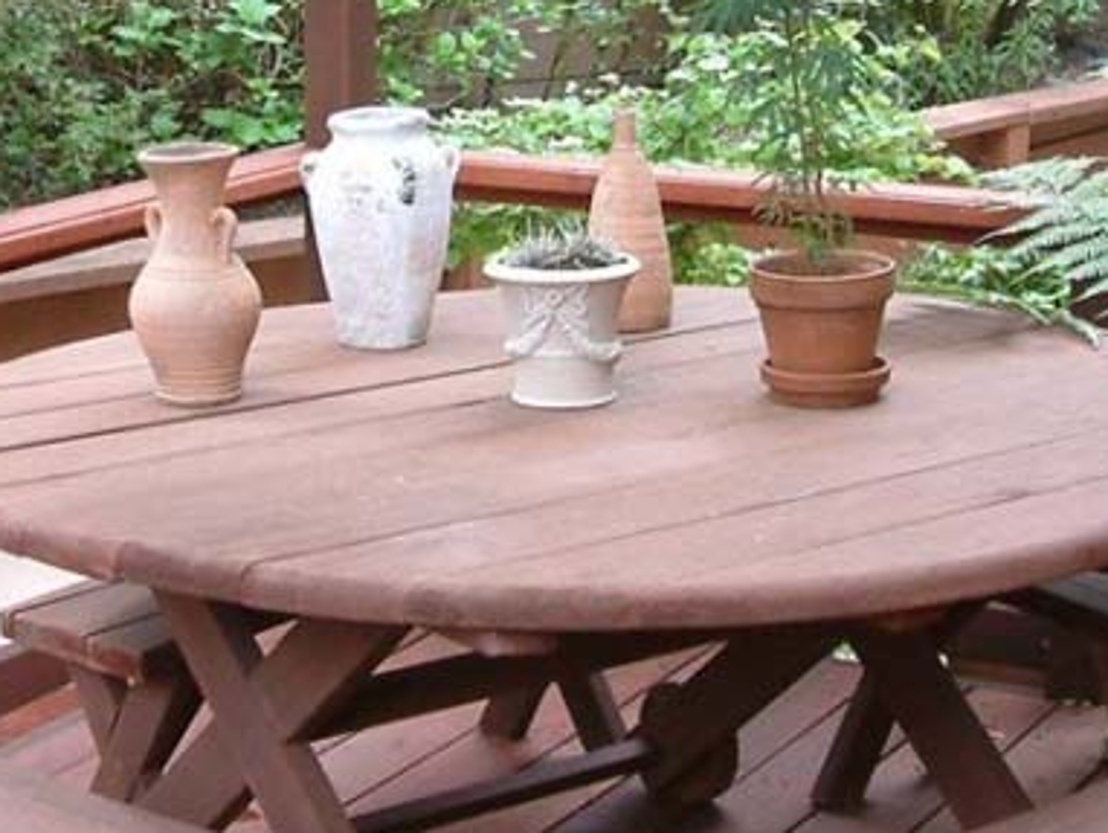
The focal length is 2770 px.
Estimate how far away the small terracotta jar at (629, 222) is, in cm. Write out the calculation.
Edge pixels: (616, 111), (654, 334)
Actual size: about 24.4 cm
Apparent size = sqrt((654 - 616)^2 + (334 - 111)^2) = 226 px
Distance from the camera = focal length * actual size / apparent size = 2770 * 24.4 / 226 = 299.1 cm
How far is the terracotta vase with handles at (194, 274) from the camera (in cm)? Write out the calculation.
Edge pixels: (195, 141), (194, 406)
Actual size: about 26.2 cm
Apparent size = sqrt((195 - 194)^2 + (406 - 141)^2) = 265 px
Distance from the camera = focal length * actual size / apparent size = 2770 * 26.2 / 265 = 273.9 cm
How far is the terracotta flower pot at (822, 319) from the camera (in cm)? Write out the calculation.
Edge pixels: (823, 253), (823, 408)
Actual size: about 15.3 cm
Apparent size = 408 - 253 = 155 px
Distance from the camera = focal length * actual size / apparent size = 2770 * 15.3 / 155 = 273.4 cm
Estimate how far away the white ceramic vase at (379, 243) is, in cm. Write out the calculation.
Edge pixels: (379, 104), (379, 352)
Actual size: about 25.7 cm
Apparent size = 352 - 104 = 248 px
Distance from the camera = focal length * actual size / apparent size = 2770 * 25.7 / 248 = 287.1 cm
